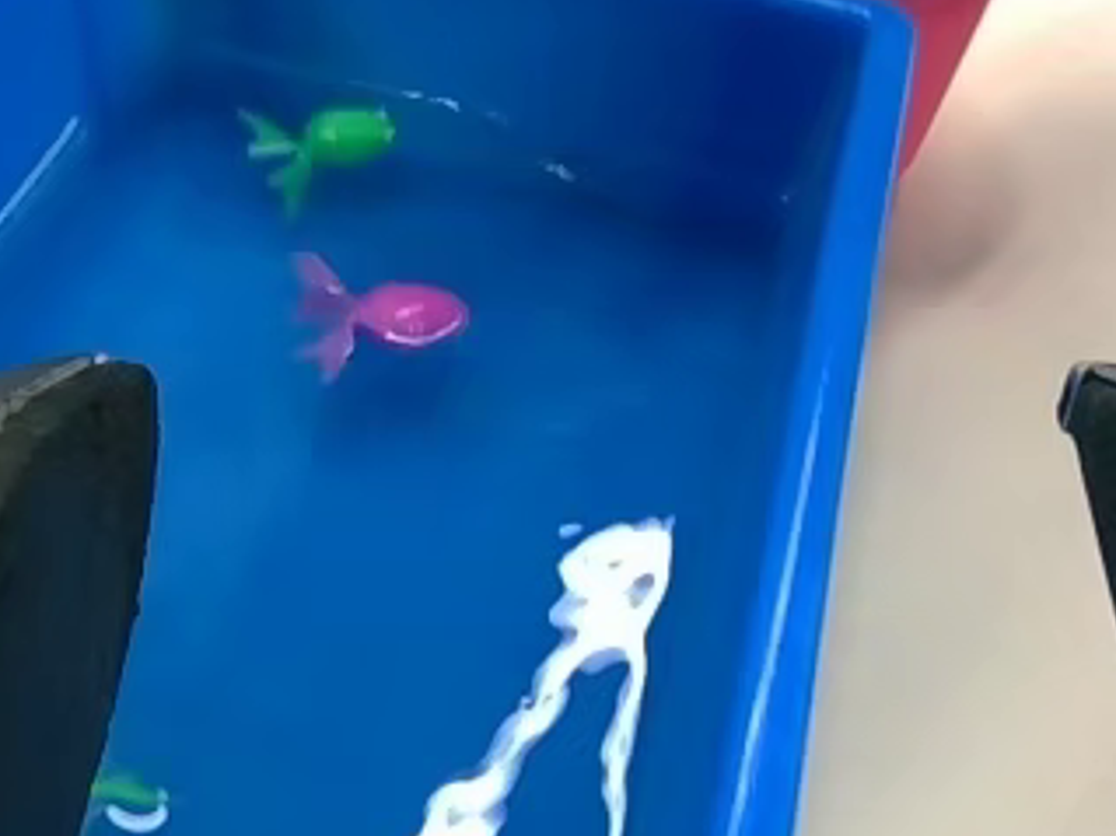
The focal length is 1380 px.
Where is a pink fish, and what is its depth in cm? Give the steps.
Location: (414, 316)
Edge pixels: (299, 317), (463, 305)
Apparent span = sqrt((463 - 299)**2 + (317 - 305)**2) = 164 px
Real span ~ 3.3 cm
Depth = focal length * real span / apparent span = 1380 * 3.3 / 164 = 27.8 cm
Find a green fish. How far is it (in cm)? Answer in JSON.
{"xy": [344, 134], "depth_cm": 31.2}
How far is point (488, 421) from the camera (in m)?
0.264
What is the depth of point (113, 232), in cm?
29.1
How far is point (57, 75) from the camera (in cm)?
28.5
